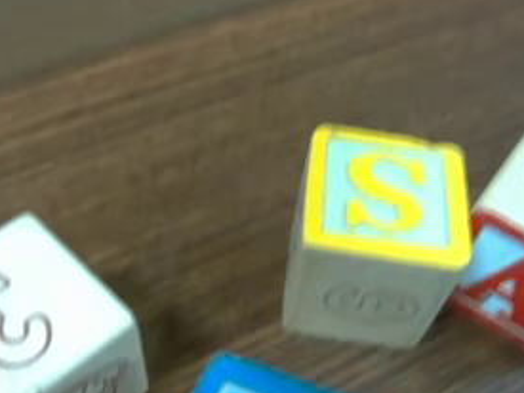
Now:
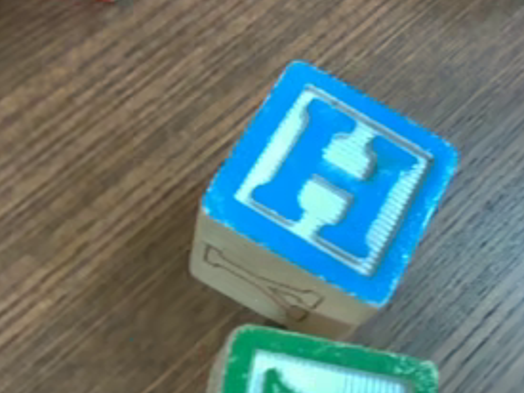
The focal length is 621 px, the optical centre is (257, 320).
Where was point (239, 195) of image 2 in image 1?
moved
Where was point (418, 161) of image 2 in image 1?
moved
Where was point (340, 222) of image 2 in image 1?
moved
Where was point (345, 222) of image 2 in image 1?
moved
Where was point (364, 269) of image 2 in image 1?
moved
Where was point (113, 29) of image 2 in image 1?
out of view
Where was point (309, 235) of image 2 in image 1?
moved
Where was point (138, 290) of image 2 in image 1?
out of view
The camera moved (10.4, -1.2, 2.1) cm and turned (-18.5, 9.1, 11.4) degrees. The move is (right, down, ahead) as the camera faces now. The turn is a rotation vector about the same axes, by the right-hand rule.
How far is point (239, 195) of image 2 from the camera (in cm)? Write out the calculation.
Match in image 1: it moved, so can't triangulate
Depth: about 8.7 cm
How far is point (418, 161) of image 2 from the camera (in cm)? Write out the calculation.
Match in image 1: it moved, so can't triangulate
Depth: about 9.2 cm
